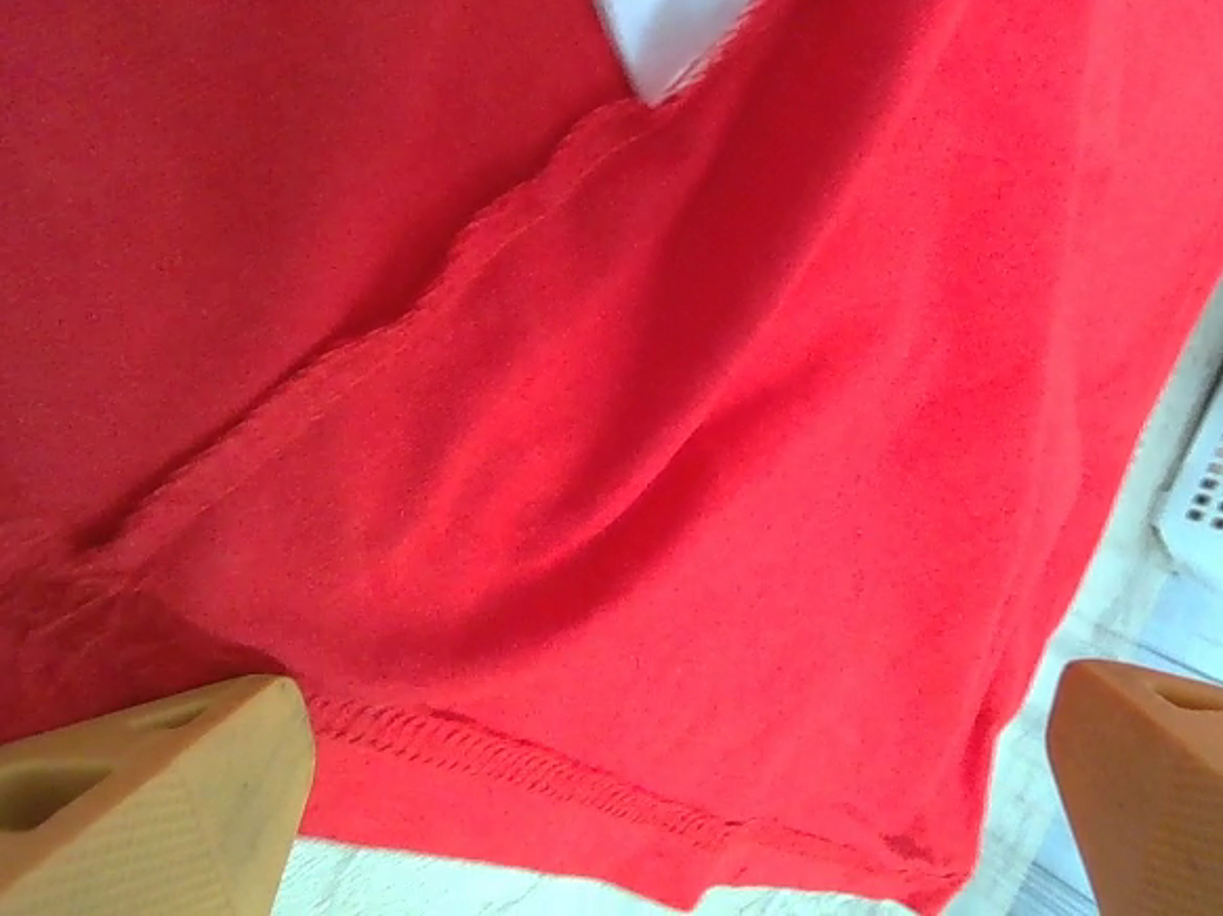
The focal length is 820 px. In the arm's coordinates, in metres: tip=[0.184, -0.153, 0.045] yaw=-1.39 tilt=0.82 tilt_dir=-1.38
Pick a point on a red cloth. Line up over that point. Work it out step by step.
Red cloth: at (652, 465)
Where the gripper would land: (498, 581)
Offset right in the image: about 0.025 m
Offset up in the image: about 0.011 m
Image right, in the arm's axes = (cos(yaw), sin(yaw)) = (cos(-1.39), sin(-1.39)) = (0.180, -0.984)
Image up, in the arm's axes = (-sin(yaw), cos(yaw)) = (0.984, 0.180)
Move = offset right * image right + offset up * image up = 0.025 * (0.180, -0.984) + 0.011 * (0.984, 0.180) = (0.015, -0.023) m
Target = tip + move = (0.184, -0.153) + (0.015, -0.023) = (0.199, -0.176) m
Distance to move = sqrt(0.015^2 + (-0.023)^2) = 0.027 m
Already lined up (within 0.02 m)? 0.027 >= 0.02, so no
